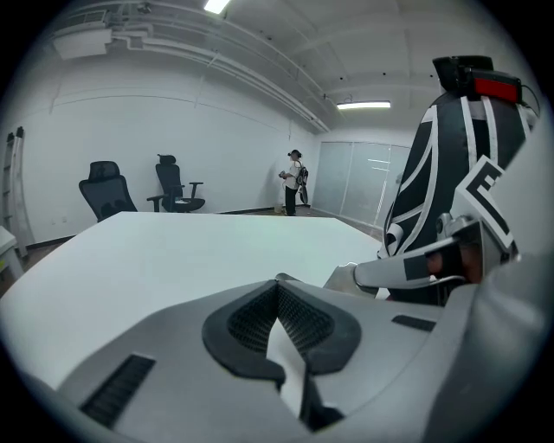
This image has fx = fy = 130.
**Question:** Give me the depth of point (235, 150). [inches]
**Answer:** 93.5 in

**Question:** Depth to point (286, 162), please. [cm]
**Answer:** 347.9 cm

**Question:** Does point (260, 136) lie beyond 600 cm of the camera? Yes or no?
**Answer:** no

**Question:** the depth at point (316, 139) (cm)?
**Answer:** 408.6 cm

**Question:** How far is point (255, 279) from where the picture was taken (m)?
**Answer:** 0.207 m

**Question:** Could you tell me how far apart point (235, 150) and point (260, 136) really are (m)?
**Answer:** 0.718 m

